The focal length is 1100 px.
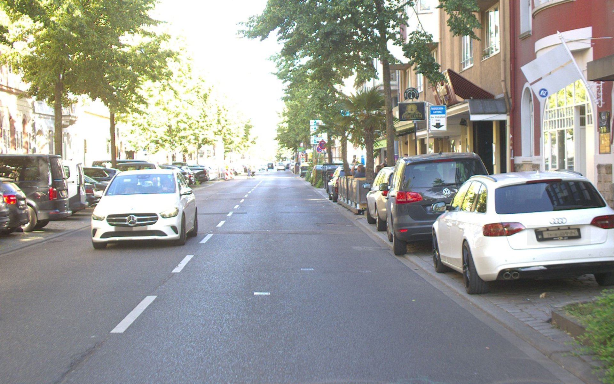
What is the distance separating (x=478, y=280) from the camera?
12.8 m

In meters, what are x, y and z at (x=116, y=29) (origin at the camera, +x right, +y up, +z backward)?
(-6.33, 5.27, -36.76)

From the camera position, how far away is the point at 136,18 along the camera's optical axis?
36.9 m

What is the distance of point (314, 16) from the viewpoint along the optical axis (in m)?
29.6

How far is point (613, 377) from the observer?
7.90 metres

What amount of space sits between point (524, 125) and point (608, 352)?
25.4m

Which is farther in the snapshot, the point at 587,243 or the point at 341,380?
the point at 587,243

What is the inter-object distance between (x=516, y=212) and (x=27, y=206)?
15621 millimetres

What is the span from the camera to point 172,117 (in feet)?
257

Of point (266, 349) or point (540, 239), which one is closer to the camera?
point (266, 349)

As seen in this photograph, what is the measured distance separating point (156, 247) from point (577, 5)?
11342mm

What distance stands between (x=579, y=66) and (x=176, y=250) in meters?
9.82

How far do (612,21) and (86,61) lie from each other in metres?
23.2

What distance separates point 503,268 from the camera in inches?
482

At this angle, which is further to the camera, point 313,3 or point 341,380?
point 313,3

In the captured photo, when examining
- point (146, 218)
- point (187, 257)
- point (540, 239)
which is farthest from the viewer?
point (146, 218)

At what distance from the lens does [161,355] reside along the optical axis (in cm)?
893

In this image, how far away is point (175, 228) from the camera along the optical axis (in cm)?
2140

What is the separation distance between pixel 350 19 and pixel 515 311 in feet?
63.0

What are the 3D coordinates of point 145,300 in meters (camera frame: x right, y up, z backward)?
(-1.82, -1.27, -12.47)

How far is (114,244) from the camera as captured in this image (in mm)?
22299

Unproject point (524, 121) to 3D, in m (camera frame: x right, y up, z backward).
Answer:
(6.52, 1.97, -32.58)

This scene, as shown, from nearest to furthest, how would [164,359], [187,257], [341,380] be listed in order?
1. [341,380]
2. [164,359]
3. [187,257]
